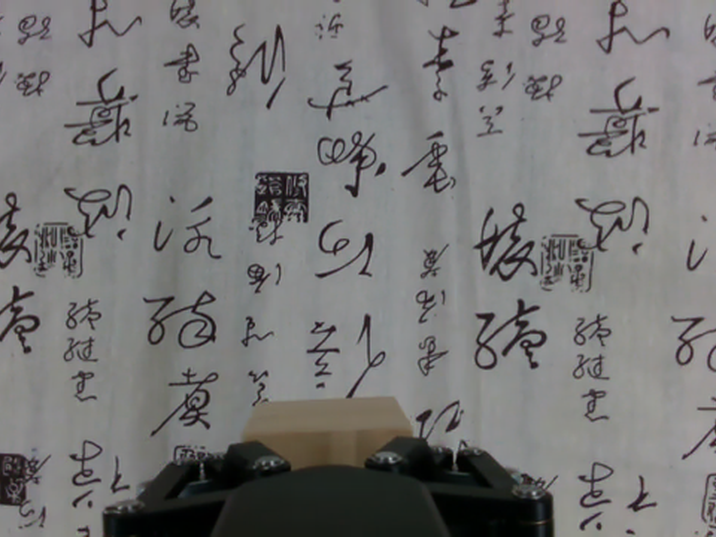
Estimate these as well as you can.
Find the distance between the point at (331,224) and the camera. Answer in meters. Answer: 0.378 m
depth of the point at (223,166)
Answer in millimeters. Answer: 380 mm
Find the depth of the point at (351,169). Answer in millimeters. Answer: 378 mm
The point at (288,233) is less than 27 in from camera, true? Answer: yes
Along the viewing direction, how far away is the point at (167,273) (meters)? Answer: 0.379 m
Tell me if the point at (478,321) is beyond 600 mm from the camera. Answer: no
